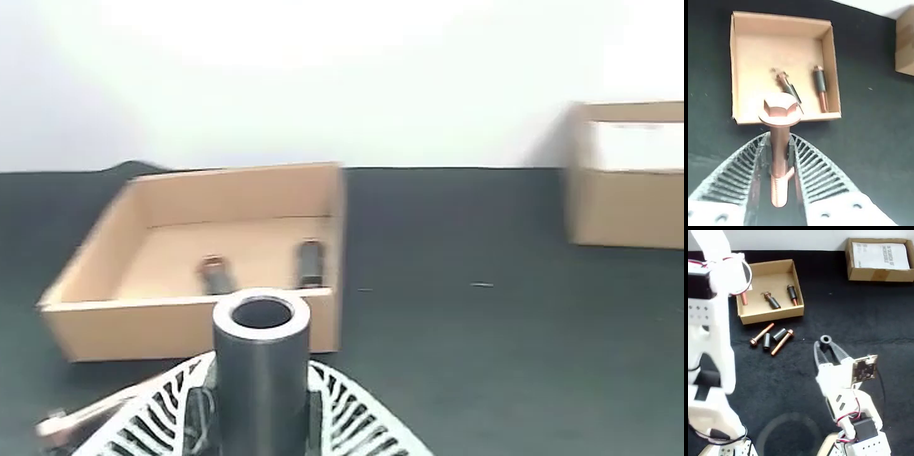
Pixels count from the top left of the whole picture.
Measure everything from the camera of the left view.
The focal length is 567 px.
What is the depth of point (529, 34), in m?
0.395
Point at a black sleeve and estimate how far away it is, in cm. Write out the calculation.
Pixel: (260, 393)
Endpoints: (216, 384), (306, 384)
Apparent span = 306 - 216 = 90 px
Physical span ≈ 1.9 cm
Distance = focal length × physical span / apparent span = 567 × 1.9 / 90 = 12.0 cm
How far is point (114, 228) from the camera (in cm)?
40.3
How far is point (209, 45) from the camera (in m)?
0.460
